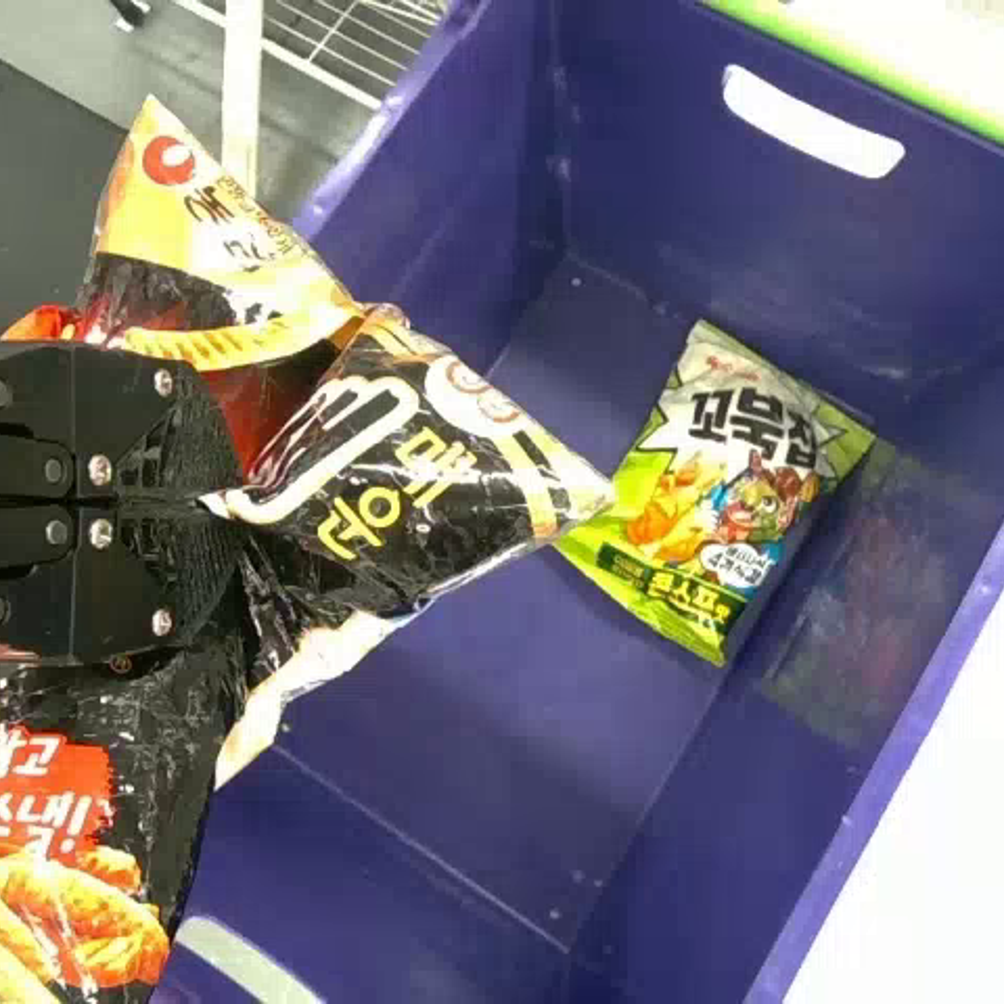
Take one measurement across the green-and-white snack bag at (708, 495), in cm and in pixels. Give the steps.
Real size ≈ 12.6 cm
Endpoints: (628, 611), (790, 377)
Apparent size = √((790 − 628)² + (611 − 377)²) = 285 px
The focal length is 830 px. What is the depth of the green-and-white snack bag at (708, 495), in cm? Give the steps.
Depth = focal length × real size / apparent size = 830 × 12.6 / 285 = 36.7 cm
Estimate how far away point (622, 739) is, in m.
0.356
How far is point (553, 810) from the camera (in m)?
0.351
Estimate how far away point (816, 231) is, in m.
0.292
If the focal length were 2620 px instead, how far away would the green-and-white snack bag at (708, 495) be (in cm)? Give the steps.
Depth = focal length × real size / apparent size = 2620 × 12.6 / 285 = 115.8 cm
